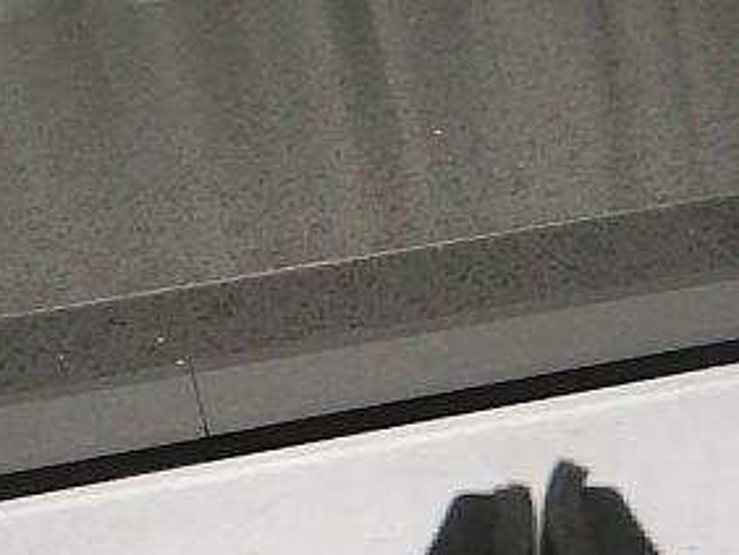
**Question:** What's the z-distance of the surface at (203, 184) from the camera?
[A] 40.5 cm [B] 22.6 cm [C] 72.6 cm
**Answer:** [C]

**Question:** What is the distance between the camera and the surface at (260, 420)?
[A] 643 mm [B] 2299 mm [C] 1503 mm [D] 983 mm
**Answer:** [A]

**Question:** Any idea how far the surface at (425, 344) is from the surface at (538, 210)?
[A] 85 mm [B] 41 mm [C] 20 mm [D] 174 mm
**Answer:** [A]

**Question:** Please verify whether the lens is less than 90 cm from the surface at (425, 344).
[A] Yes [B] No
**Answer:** [A]

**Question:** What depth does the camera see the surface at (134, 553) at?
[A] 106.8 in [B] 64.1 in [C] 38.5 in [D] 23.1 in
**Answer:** [D]

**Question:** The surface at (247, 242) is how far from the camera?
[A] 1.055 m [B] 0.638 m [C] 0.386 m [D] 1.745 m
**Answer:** [B]

